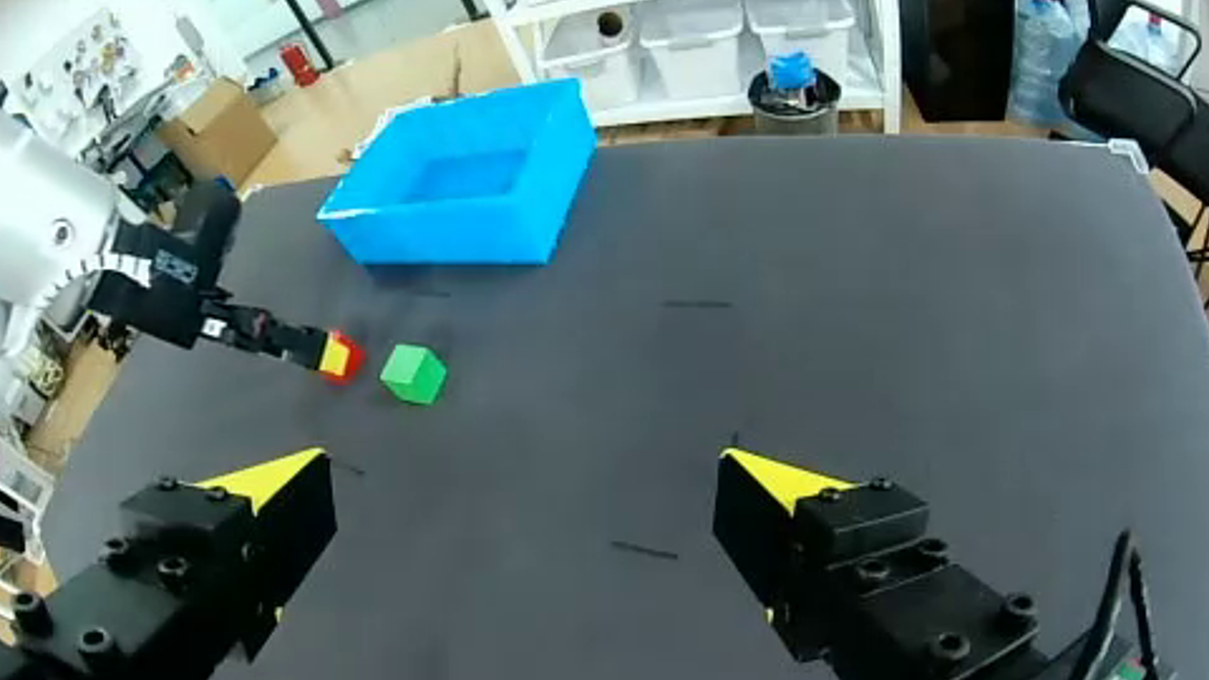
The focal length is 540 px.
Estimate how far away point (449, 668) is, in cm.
22.9
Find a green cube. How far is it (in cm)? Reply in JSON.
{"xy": [414, 368], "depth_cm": 35.4}
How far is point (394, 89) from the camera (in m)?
2.96
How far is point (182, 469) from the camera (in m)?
0.41
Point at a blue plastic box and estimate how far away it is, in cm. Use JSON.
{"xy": [467, 182], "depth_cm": 53.9}
